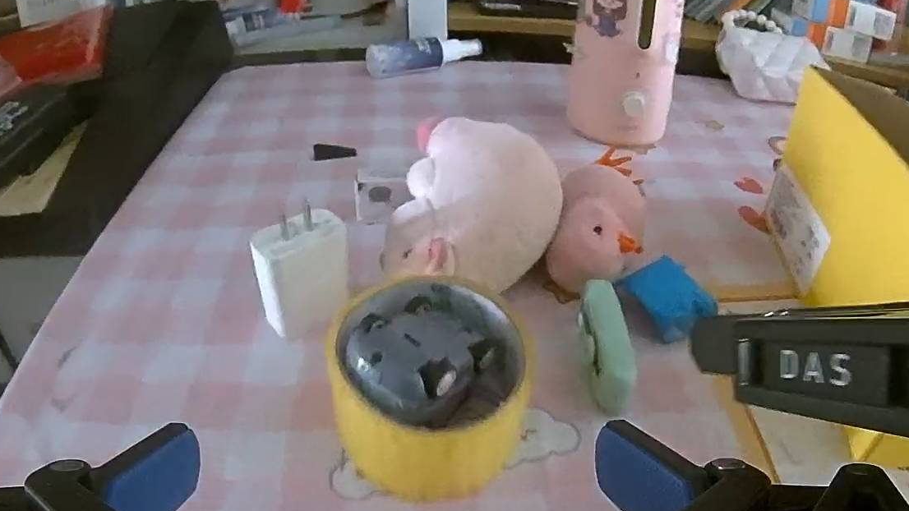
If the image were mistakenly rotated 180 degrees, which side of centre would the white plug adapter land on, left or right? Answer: right
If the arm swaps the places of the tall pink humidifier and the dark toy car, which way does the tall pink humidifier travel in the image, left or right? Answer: left
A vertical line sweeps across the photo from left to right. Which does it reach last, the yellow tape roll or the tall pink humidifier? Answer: the tall pink humidifier
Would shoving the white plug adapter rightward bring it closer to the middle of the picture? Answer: yes
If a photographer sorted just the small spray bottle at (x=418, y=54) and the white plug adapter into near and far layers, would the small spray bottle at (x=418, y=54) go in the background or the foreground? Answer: the background
